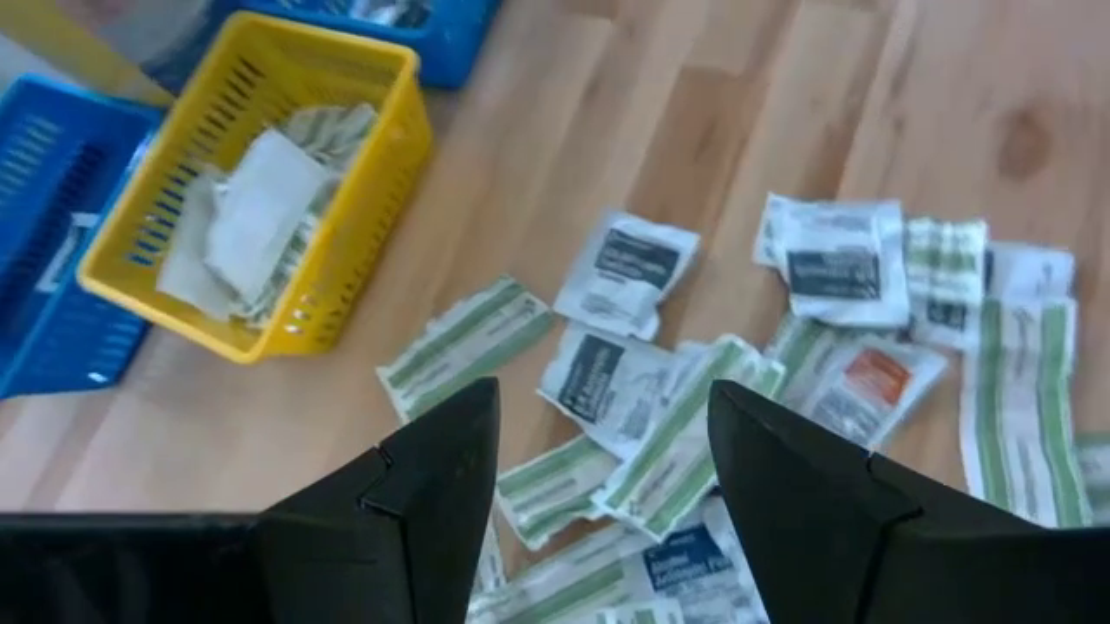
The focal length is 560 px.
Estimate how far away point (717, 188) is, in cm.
26.0
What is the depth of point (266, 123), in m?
0.30
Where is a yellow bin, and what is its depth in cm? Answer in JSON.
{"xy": [283, 66], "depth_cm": 29.7}
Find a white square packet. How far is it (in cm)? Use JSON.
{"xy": [633, 260], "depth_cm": 25.5}
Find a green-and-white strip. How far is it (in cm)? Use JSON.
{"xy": [498, 321], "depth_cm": 26.1}
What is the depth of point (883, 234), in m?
0.23
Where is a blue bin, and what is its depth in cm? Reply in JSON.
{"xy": [75, 132], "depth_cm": 32.4}
